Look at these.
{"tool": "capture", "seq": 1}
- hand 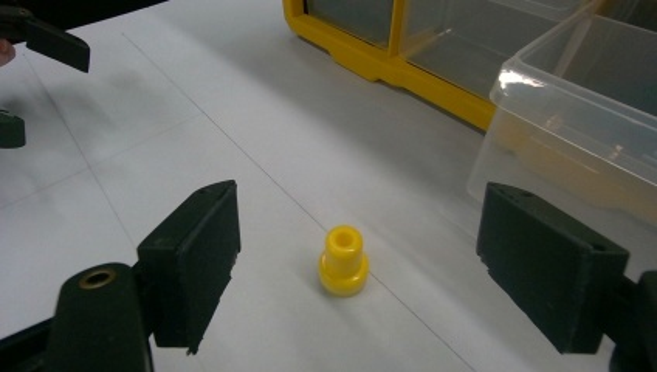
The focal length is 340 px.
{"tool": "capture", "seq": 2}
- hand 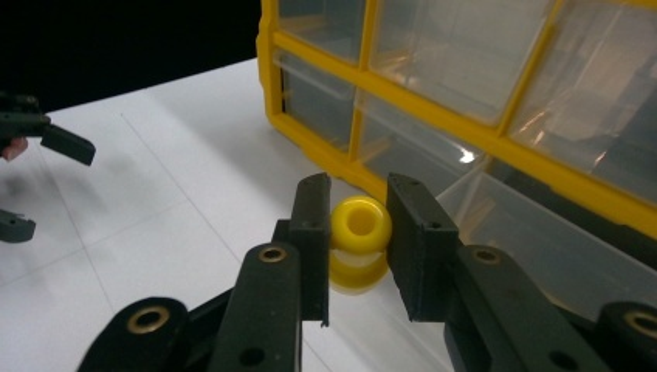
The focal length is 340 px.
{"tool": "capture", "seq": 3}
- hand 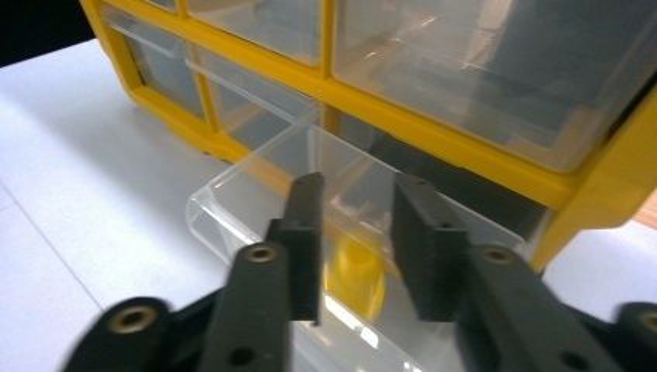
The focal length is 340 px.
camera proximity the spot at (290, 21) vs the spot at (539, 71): The spot at (539, 71).
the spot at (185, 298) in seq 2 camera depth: 25.2 centimeters.
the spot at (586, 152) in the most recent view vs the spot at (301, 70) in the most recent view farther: The spot at (301, 70) in the most recent view.
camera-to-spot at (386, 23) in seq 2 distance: 24.4 centimeters.
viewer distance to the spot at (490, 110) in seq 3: 13.2 centimeters.
